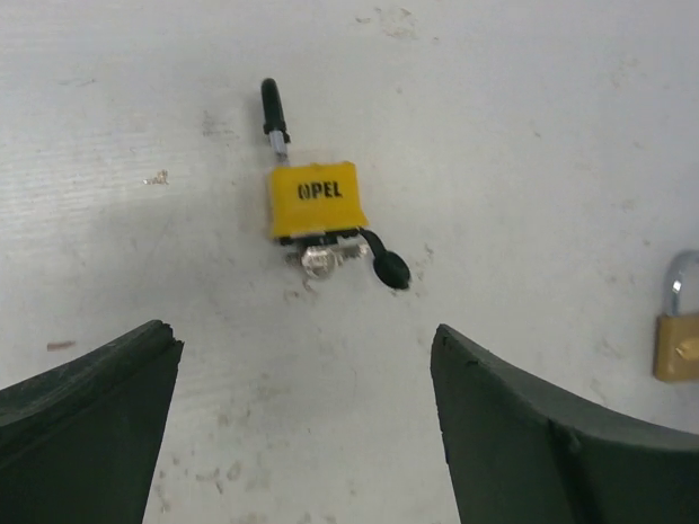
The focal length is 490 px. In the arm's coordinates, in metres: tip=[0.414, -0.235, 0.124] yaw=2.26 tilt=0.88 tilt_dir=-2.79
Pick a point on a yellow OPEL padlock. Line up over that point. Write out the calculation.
Yellow OPEL padlock: pixel (320, 222)
Spot straight below the gripper: (228, 293)
Offset right in the image ~ 0.040 m
Offset up in the image ~ 0.037 m
Image right, in the arm's axes = (cos(yaw), sin(yaw)) = (cos(2.26), sin(2.26)) = (-0.636, 0.772)
Image up, in the arm's axes = (-sin(yaw), cos(yaw)) = (-0.772, -0.636)
Move = offset right * image right + offset up * image up = 0.040 * (-0.636, 0.772) + 0.037 * (-0.772, -0.636) = (-0.054, 0.007) m
Goal = tip + move = (0.414, -0.235) + (-0.054, 0.007) = (0.360, -0.228) m
Length of the move = sqrt((-0.054)**2 + 0.007**2) = 0.054 m
Lined up to begin with (within 0.02 m)? 0.054 >= 0.02, so no
